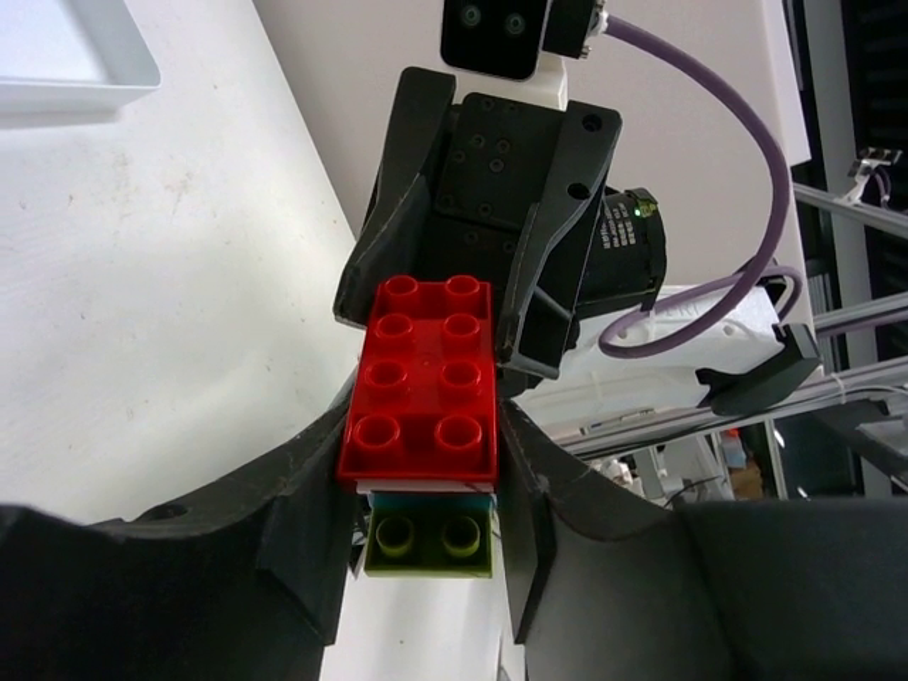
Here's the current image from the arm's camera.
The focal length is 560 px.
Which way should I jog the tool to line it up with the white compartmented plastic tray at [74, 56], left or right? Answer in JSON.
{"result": "left"}
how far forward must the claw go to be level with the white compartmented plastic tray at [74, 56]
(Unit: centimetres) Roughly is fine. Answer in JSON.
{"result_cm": 28}
